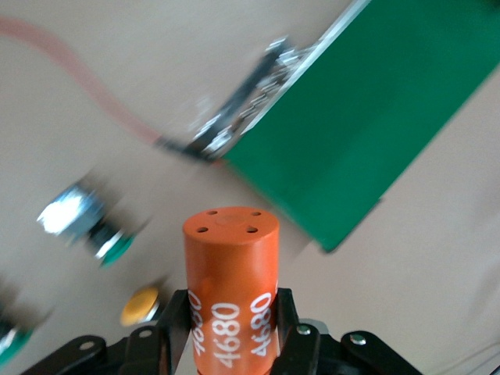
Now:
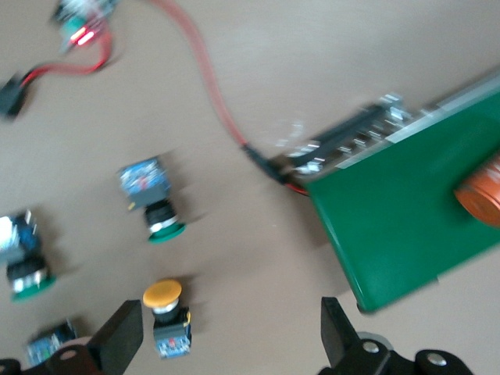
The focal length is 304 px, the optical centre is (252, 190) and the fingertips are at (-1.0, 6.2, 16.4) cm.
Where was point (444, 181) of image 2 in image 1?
[347, 105]
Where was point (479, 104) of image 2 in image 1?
[359, 16]
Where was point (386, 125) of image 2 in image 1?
[279, 73]
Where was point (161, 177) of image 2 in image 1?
[88, 202]
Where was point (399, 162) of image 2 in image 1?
[302, 103]
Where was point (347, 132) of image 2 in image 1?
[243, 93]
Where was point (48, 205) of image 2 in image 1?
out of view
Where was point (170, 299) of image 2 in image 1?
[149, 306]
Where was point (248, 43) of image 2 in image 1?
[117, 39]
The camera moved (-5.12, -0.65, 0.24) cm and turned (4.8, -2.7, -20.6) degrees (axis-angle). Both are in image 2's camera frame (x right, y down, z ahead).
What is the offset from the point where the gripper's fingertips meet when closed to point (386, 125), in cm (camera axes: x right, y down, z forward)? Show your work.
In image 1: (279, 73)
Lens distortion: small
Without the rotation = (279, 73) rotated by (-4.8, 2.7, 20.6) degrees = (327, 119)
Shift in x = 327 - 386 = -59 px
Pixels from centre = 327 - 252 = 75 px
Depth = (focal length * move right - pixels from centre * move ahead) / shift = (304 * (-5.12) - 75 * 0.24) / (-59) = (-1556.48 - 18) / (-59) = -1574.48 / (-59) = 26.7 cm
Right of the camera = (x - centre x) * depth / focal length = (386 - 252) * 26.7 / 304 = 11.8 cm
Down from the camera = (y - centre y) * depth / focal length = (125 - 190) * 26.7 / 304 = -5.7 cm
Offset = (right, down, depth) - fingertips = (11.8, -5.7, 26.7) - (-1.0, 6.2, 16.4) = (12.8, -11.9, 10.3) cm
Is that point where the fingertips would close? no
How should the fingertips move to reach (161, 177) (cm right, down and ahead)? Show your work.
In image 1: (88, 202)
Lens distortion: small
Without the rotation = (88, 202) rotated by (-4.8, 2.7, 20.6) degrees = (108, 172)
Shift in x = 108 - 161 = -53 px
Pixels from centre = 108 - 252 = -144 px
Depth = (focal length * move right - pixels from centre * move ahead) / shift = (304 * (-5.12) - (-144) * 0.24) / (-53) = (-1556.48 - (-34.56)) / (-53) = -1521.92 / (-53) = 28.7 cm
Right of the camera = (x - centre x) * depth / focal length = (161 - 252) * 28.7 / 304 = -8.6 cm
Down from the camera = (y - centre y) * depth / focal length = (177 - 190) * 28.7 / 304 = -1.2 cm
Offset = (right, down, depth) - fingertips = (-8.6, -1.2, 28.7) - (-1.0, 6.2, 16.4) = (-7.6, -7.4, 12.3) cm
Is that point where the fingertips would close? no
